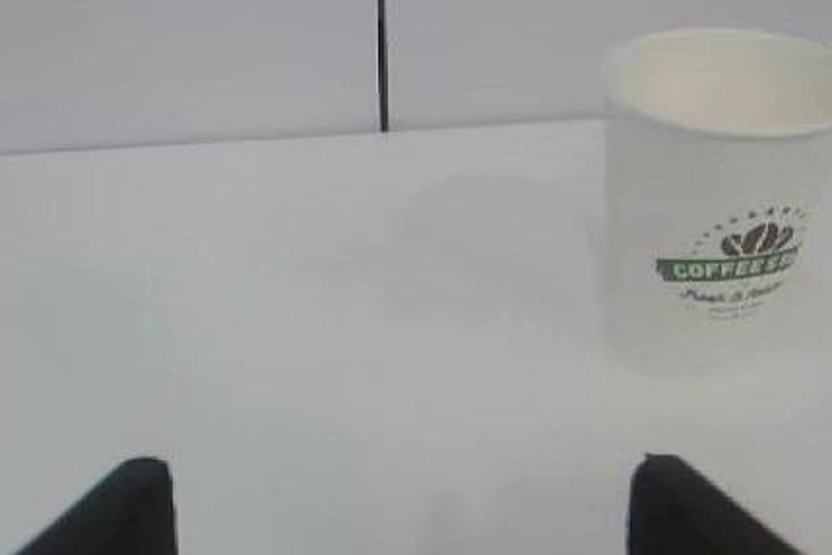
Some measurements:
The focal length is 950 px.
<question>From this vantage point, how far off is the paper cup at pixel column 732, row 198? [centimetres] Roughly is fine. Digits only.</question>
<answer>31</answer>
